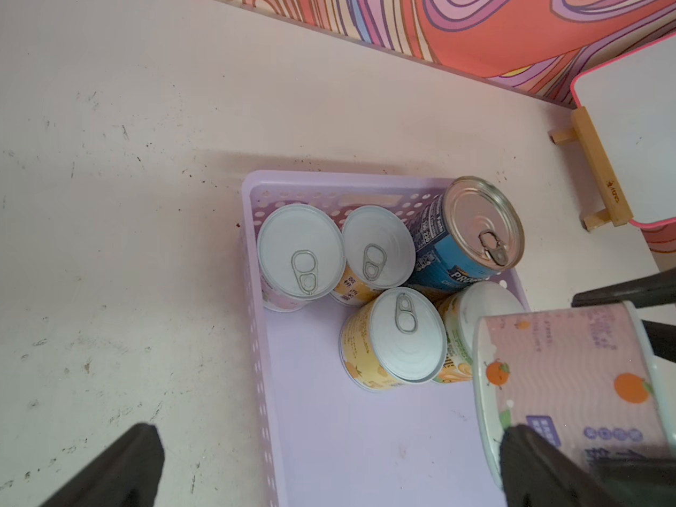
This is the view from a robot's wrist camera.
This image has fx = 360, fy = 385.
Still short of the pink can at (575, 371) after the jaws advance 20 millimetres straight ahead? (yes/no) yes
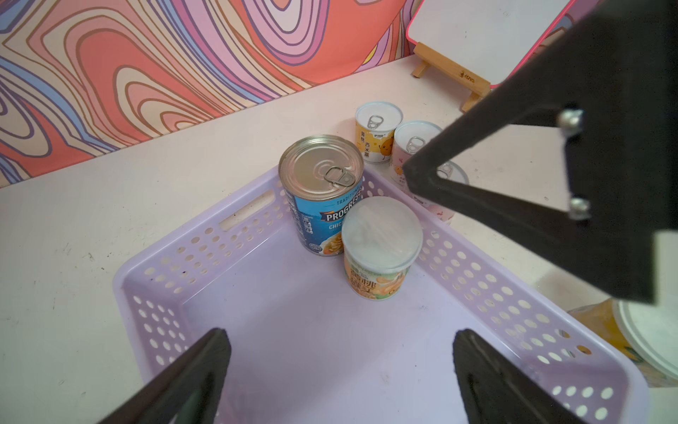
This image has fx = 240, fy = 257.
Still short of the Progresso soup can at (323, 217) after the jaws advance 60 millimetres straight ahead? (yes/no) yes
